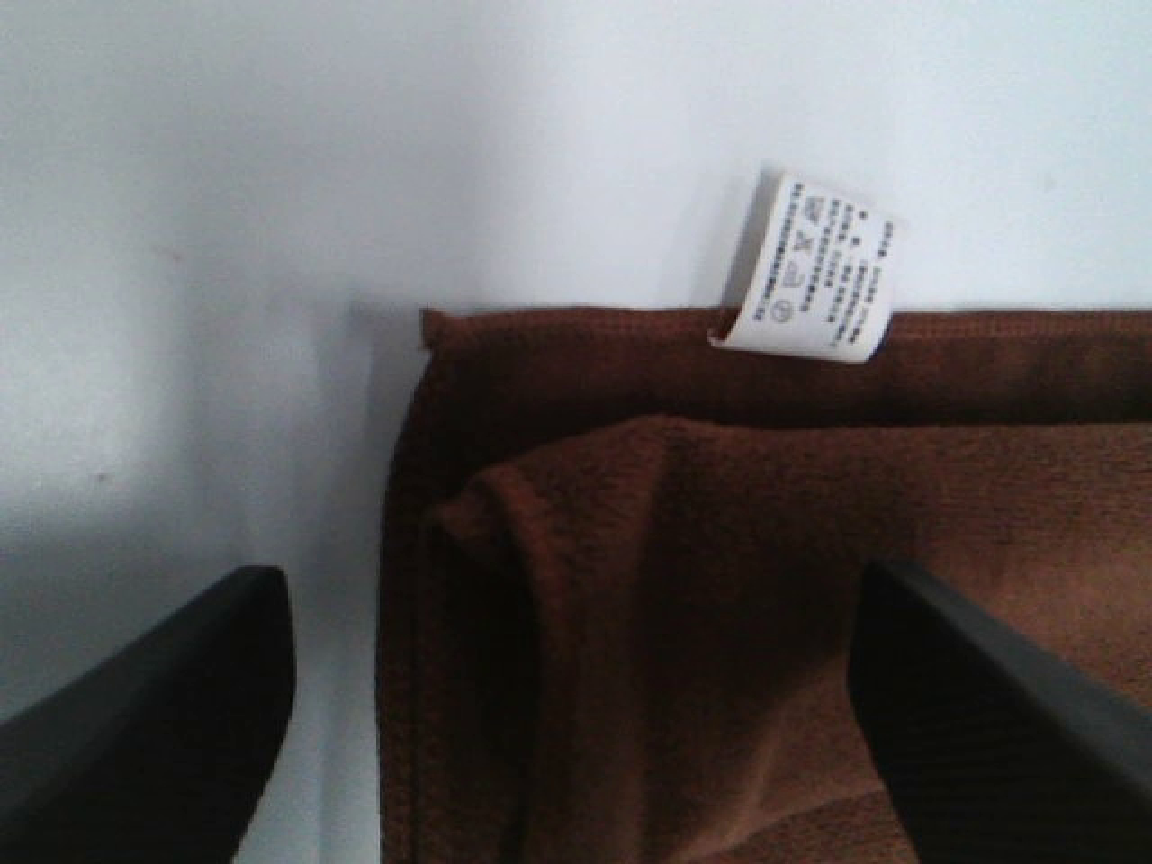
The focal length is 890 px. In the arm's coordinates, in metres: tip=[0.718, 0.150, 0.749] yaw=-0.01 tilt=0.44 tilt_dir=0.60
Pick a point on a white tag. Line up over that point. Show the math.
White tag: pixel (810, 270)
Where the gripper would land: (572, 626)
Error right in the image ≈ 0.058 m
Error up in the image ≈ 0.050 m
Image right, in the arm's axes = (cos(yaw), sin(yaw)) = (cos(-0.01), sin(-0.01)) = (1.000, -0.010)
Image up, in the arm's axes = (-sin(yaw), cos(yaw)) = (0.010, 1.000)
Move = error right * image right + error up * image up = 0.058 * (1.000, -0.010) + 0.050 * (0.010, 1.000) = (0.059, 0.049) m
Goal = tip + move = (0.718, 0.150) + (0.059, 0.049) = (0.777, 0.199) m
Length of the move = sqrt(0.059^2 + 0.049^2) = 0.077 m
Already lined up (within 0.02 m)? 0.077 >= 0.02, so no
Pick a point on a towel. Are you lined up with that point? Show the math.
Towel: pixel (756, 596)
Where the gripper would land: (572, 626)
Error right in the image ≈ 0.027 m
Error up in the image ≈ 0.003 m
Image right, in the arm's axes = (cos(yaw), sin(yaw)) = (cos(-0.01), sin(-0.01)) = (1.000, -0.010)
Image up, in the arm's axes = (-sin(yaw), cos(yaw)) = (0.010, 1.000)
Move = error right * image right + error up * image up = 0.027 * (1.000, -0.010) + 0.003 * (0.010, 1.000) = (0.027, 0.003) m
Goal = tip + move = (0.718, 0.150) + (0.027, 0.003) = (0.745, 0.153) m
Length of the move = sqrt(0.027^2 + 0.003^2) = 0.027 m
Lined up (within 0.02 m)? 0.027 >= 0.02, so no
